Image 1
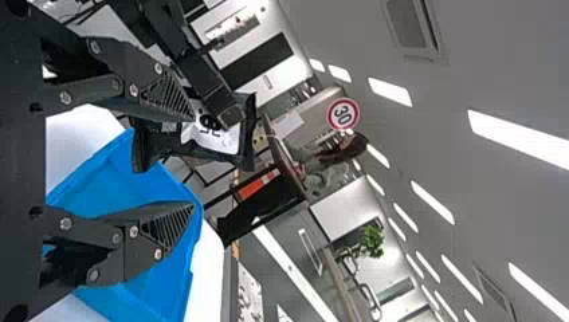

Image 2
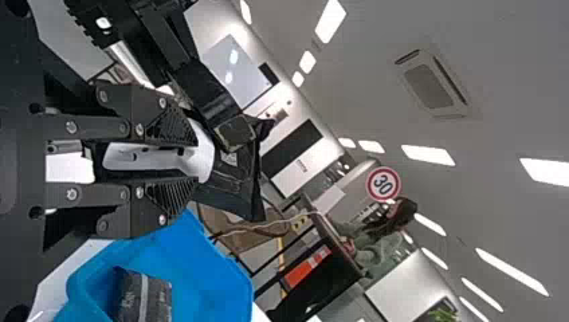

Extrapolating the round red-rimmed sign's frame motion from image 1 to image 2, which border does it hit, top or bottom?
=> bottom
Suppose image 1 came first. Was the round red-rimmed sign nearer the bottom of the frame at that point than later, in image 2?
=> no
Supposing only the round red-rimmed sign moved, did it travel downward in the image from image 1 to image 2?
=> yes
